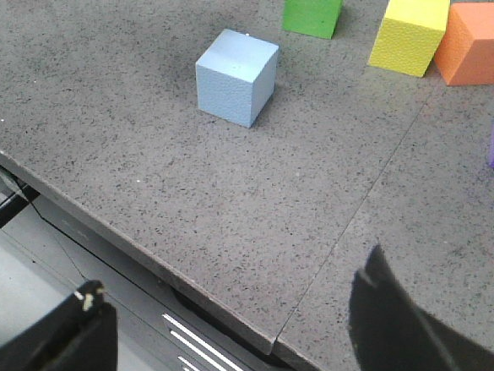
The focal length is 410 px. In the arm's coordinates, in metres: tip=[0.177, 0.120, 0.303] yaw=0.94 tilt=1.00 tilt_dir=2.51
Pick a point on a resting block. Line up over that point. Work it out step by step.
Resting block: pixel (236, 76)
Where the gripper would land: below the image
Gap right in the image ≈ 0.009 m
Gap up in the image ≈ 0.263 m
Image right, in the arm's axes = (cos(yaw), sin(yaw)) = (cos(0.94), sin(0.94)) = (0.590, 0.808)
Image up, in the arm's axes = (-sin(yaw), cos(yaw)) = (-0.808, 0.590)
Move = gap right × image right + gap up × image up = 0.009 × (0.590, 0.808) + 0.263 × (-0.808, 0.590) = (-0.207, 0.162) m
Goal = tip + move = (0.177, 0.120) + (-0.207, 0.162) = (-0.030, 0.282) m
Length of the move = √((-0.207)² + 0.162²) = 0.263 m
Lined up before the move (within 0.02 m)? 0.263 ≥ 0.02, so no
